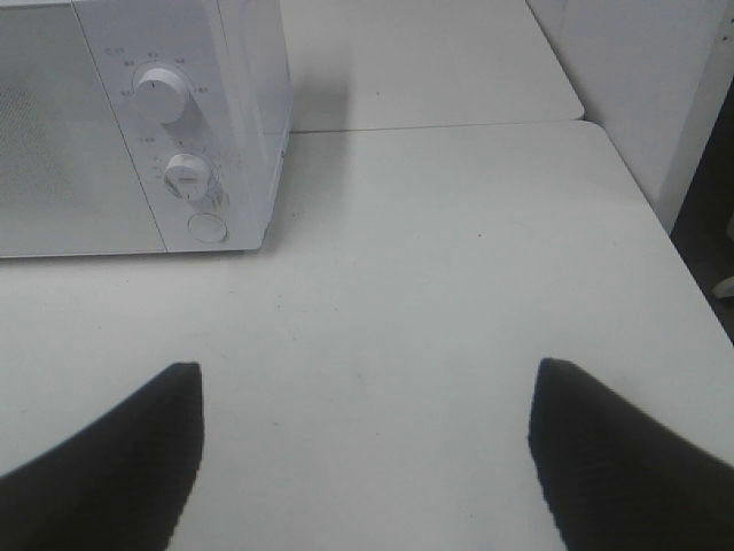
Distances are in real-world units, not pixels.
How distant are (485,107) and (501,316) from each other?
1.231 ft

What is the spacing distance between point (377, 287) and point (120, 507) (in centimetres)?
45.3

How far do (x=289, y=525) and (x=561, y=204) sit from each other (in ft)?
1.376

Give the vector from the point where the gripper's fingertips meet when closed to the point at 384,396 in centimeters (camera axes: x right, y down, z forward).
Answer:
(1.4, 8.0, 32.3)

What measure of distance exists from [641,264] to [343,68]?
0.539m

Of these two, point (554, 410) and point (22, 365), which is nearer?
point (554, 410)

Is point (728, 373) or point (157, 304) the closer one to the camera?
point (728, 373)

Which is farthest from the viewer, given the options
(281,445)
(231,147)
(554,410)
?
(231,147)

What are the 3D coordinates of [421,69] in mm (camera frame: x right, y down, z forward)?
(83, -278, 867)

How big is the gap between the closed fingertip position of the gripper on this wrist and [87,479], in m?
0.058

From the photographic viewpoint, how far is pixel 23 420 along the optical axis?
44.6 cm

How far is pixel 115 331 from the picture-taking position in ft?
1.673

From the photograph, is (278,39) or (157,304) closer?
(157,304)

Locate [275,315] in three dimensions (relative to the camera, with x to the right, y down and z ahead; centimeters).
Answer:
(-8.1, 5.5, 51.4)

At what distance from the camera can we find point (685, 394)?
0.434 meters

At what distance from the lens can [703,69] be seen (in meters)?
0.512

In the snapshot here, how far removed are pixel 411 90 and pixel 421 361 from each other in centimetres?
48.0

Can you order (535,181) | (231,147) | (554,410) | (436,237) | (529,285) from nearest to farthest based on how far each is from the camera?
(554,410)
(231,147)
(529,285)
(436,237)
(535,181)

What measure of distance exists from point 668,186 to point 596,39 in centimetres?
25.1

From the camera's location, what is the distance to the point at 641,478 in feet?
0.261

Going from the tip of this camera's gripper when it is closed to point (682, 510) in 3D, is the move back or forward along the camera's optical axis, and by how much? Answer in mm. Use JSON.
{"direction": "back", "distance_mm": 51}

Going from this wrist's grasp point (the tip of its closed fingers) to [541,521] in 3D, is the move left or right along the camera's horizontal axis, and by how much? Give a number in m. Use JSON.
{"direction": "right", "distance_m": 0.112}

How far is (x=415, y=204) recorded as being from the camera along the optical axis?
62.6 centimetres

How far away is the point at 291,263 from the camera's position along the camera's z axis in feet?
1.851

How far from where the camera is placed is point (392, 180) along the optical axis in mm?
663

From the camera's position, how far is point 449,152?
0.703 metres

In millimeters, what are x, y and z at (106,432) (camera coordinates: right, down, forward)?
(-40, 27, 88)
